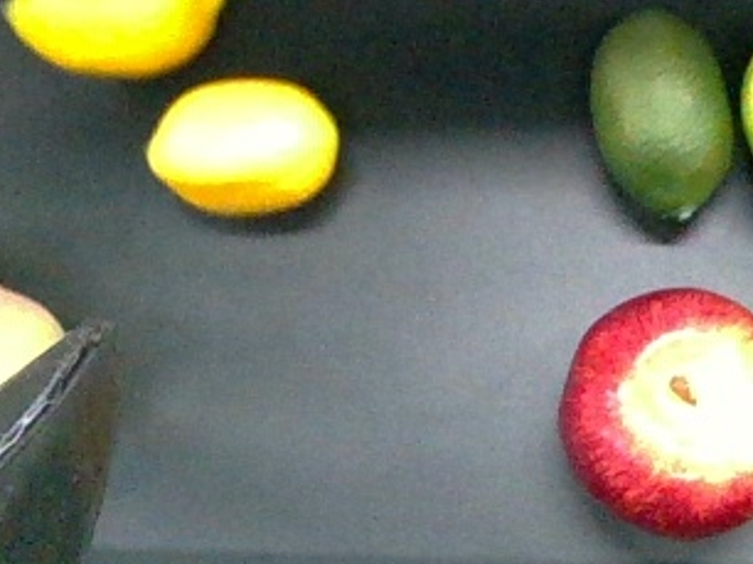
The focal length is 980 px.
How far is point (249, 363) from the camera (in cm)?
40.4
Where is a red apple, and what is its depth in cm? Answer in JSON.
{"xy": [682, 412], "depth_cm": 31.9}
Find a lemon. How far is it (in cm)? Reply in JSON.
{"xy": [114, 3], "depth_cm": 42.1}
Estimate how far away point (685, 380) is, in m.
0.324
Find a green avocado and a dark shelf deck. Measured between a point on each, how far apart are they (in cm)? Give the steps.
Green avocado: at (658, 112), depth ≈ 37.2 cm
Dark shelf deck: at (407, 350), depth ≈ 39.4 cm
Gap across the image ≈ 13.5 cm
Depth gap = 39.4 - 37.2 = 2.2 cm
Total distance = √(gap across the image² + depth gap²) = √(13.5² + 2.2²) = 13.7 cm
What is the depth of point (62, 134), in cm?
46.0
